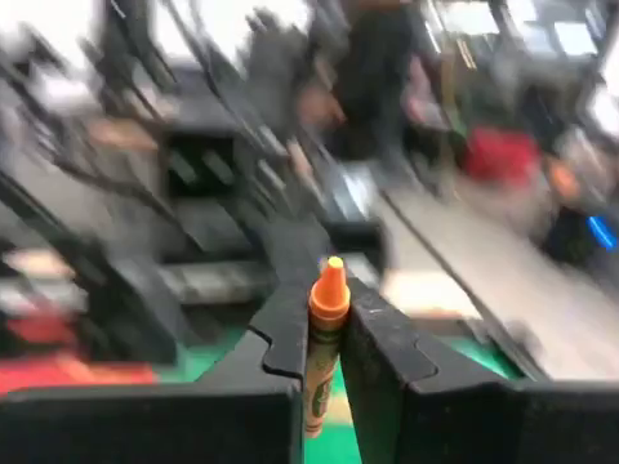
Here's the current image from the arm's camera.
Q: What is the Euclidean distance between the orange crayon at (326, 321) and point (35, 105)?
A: They're about 1.81 meters apart.
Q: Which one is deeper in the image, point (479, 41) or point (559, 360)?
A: I'd go with point (479, 41).
